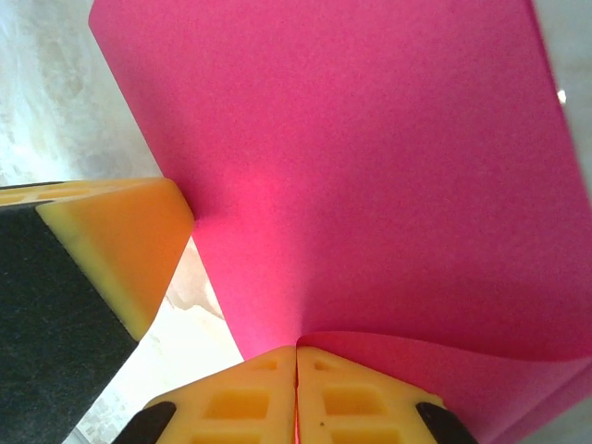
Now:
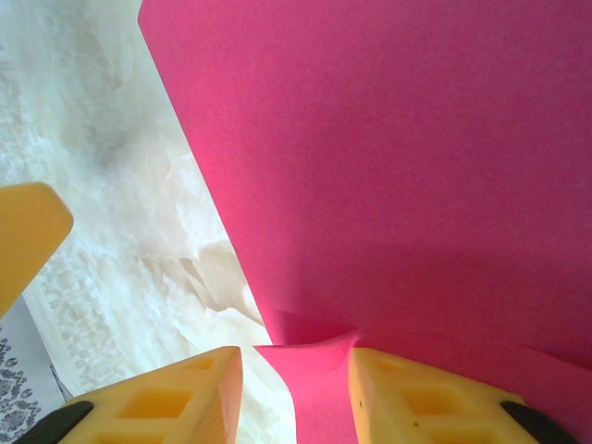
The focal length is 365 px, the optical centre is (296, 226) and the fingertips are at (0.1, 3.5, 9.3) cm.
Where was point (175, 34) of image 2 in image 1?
[129, 35]
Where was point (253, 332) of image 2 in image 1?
[218, 328]
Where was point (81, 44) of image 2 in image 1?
[42, 49]
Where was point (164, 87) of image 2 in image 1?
[119, 88]
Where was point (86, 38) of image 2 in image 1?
[46, 43]
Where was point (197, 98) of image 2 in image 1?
[154, 97]
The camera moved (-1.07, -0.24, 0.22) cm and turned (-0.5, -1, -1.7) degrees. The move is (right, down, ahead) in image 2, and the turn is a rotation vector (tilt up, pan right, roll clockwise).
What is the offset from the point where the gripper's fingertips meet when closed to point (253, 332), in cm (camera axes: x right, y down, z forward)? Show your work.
In image 1: (218, 328)
Lens distortion: small
Without the rotation = (218, 328) rotated by (0.5, 1, 1.7) degrees = (222, 322)
Shift in x = 222 − 253 = -31 px
Pixels from centre = 222 − 296 = -74 px
Depth = (focal length × move right − pixels from centre × move ahead) / shift = (365 × (-1.07) − (-74) × 0.22) / (-31) = (-390.55 − (-16.28)) / (-31) = -374.27 / (-31) = 12.1 cm
Right of the camera = (x − centre x) × depth / focal length = (253 − 296) × 12.1 / 365 = -1.4 cm
Down from the camera = (y − centre y) × depth / focal length = (332 − 226) × 12.1 / 365 = 3.5 cm
Offset = (right, down, depth) − fingertips = (-1.4, 3.5, 12.1) − (0.1, 3.5, 9.3) = (-1.5, 0.0, 2.8) cm
Between the fingers? no
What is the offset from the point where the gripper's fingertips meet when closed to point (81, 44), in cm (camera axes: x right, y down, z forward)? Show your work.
In image 1: (42, 49)
Lens distortion: small
Without the rotation = (42, 49) rotated by (0.5, 1, 1.7) degrees = (56, 40)
Shift in x = 56 − 81 = -25 px
Pixels from centre = 56 − 296 = -240 px
Depth = (focal length × move right − pixels from centre × move ahead) / shift = (365 × (-1.07) − (-240) × 0.22) / (-25) = (-390.55 − (-52.8)) / (-25) = -337.75 / (-25) = 13.5 cm
Right of the camera = (x − centre x) × depth / focal length = (81 − 296) × 13.5 / 365 = -8.0 cm
Down from the camera = (y − centre y) × depth / focal length = (44 − 226) × 13.5 / 365 = -6.7 cm
Offset = (right, down, depth) − fingertips = (-8.0, -6.7, 13.5) − (0.1, 3.5, 9.3) = (-8.1, -10.2, 4.2) cm
Between the fingers? no
